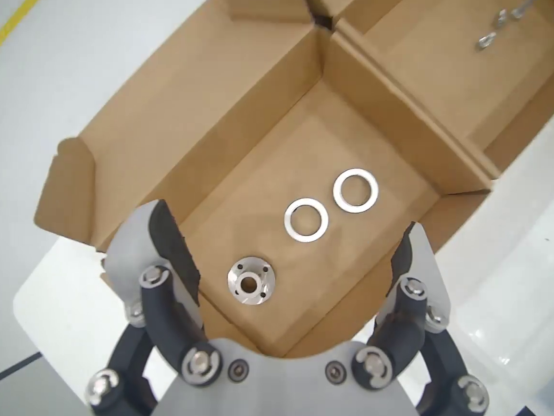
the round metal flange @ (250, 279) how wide Measured across, the round metal flange @ (250, 279) comes to 5.6 centimeters.
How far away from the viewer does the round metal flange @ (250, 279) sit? The distance from the camera to the round metal flange @ (250, 279) is 26.9 centimeters.
